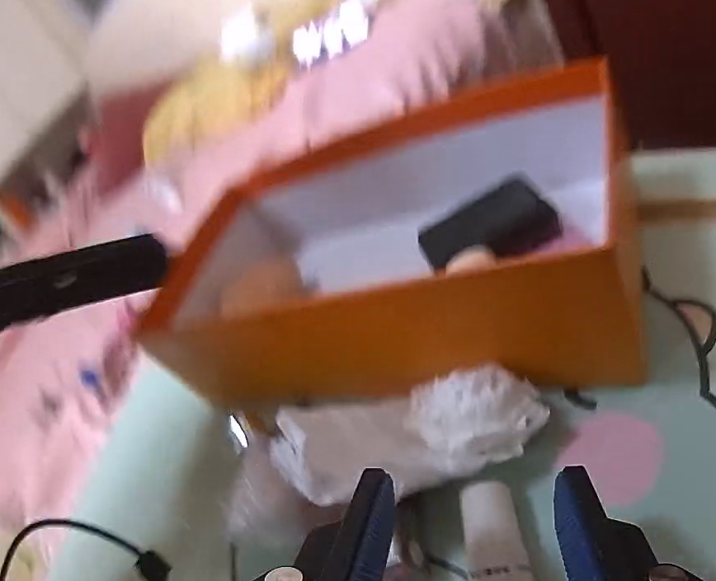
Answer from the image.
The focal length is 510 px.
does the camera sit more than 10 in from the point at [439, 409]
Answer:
No
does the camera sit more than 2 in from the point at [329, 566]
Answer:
Yes
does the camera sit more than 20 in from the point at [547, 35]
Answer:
Yes
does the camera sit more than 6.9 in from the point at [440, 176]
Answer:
Yes
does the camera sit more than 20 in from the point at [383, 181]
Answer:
No
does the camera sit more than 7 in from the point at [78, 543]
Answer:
Yes
